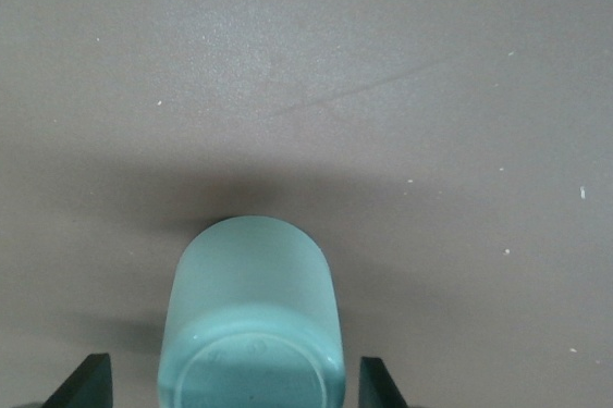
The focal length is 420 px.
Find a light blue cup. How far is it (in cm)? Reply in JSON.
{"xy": [250, 372], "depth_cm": 12.0}
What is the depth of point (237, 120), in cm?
18.7
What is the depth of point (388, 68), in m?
0.182
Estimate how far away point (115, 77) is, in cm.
18.3
